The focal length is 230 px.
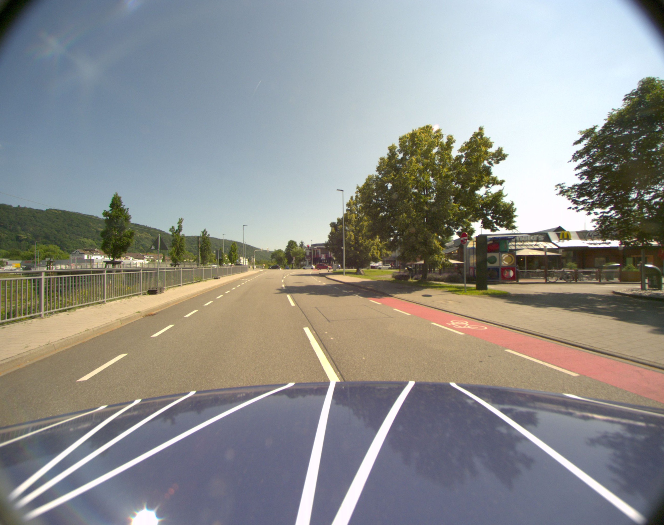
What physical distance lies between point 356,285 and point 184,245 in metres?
14.4

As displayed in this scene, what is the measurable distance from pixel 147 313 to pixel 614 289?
82.9 feet

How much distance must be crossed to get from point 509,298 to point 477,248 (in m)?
2.71

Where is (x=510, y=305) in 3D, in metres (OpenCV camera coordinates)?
(6.67, 1.51, 8.77)

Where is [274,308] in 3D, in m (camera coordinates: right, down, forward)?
(-2.18, 1.62, 8.67)

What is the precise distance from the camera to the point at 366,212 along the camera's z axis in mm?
15884

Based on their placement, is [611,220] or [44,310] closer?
[44,310]

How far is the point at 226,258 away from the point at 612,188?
36.3 m

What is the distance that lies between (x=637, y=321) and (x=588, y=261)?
1171 inches

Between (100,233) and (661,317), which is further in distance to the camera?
(100,233)

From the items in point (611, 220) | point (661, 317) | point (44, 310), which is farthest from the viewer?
point (611, 220)

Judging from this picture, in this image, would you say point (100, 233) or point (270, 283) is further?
point (270, 283)

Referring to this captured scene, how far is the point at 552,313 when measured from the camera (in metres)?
7.42

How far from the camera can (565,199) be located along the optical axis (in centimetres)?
1236

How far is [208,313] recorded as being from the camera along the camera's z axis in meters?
8.19

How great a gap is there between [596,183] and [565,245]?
20262mm

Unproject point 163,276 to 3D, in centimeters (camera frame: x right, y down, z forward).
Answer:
(-985, 68, 1351)

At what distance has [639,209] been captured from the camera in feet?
34.4

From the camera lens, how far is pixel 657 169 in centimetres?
1083

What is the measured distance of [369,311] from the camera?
8.22m

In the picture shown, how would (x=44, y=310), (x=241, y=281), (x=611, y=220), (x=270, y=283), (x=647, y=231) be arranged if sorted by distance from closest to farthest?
1. (x=44, y=310)
2. (x=647, y=231)
3. (x=611, y=220)
4. (x=270, y=283)
5. (x=241, y=281)

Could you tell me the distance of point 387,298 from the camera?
11.5 m

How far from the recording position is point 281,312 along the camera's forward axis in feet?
26.1
